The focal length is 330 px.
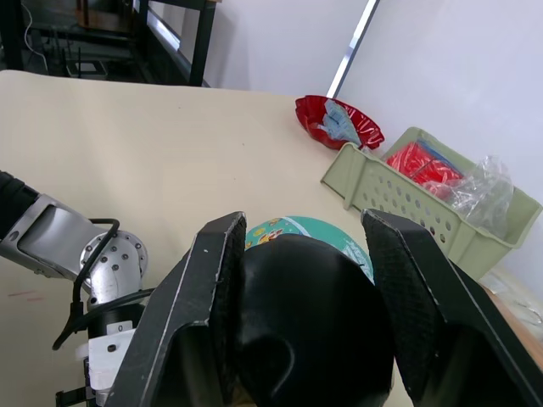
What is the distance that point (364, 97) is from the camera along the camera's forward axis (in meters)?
0.97

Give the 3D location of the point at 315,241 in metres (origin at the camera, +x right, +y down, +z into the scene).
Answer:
(0.012, 0.010, 0.087)

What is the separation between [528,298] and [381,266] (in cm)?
73.9

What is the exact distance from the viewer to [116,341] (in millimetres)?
246

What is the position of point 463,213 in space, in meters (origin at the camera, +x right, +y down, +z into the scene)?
(0.309, 0.018, 0.526)

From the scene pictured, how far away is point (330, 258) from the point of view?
0.08 metres

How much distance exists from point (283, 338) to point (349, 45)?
1095mm

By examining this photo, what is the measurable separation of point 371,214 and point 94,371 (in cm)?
22.7

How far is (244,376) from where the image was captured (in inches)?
2.59

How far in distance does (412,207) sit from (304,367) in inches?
20.28

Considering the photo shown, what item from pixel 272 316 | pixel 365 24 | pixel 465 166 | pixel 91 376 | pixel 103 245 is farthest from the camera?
pixel 365 24

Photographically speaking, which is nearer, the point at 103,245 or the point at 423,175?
the point at 103,245

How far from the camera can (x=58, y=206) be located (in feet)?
0.98

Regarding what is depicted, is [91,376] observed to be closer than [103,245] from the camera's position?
Yes

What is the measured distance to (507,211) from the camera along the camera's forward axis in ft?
1.85

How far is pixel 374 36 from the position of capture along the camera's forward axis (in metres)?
0.93

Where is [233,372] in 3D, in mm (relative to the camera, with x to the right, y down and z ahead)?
(-8, 35, 68)

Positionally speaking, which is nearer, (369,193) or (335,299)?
(335,299)

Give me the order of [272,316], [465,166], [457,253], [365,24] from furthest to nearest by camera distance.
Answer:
1. [365,24]
2. [465,166]
3. [457,253]
4. [272,316]

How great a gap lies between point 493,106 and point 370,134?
0.27 m

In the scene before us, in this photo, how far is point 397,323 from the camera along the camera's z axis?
2.90 inches

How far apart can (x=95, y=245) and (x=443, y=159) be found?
63.9 centimetres

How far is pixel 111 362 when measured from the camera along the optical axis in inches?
8.99
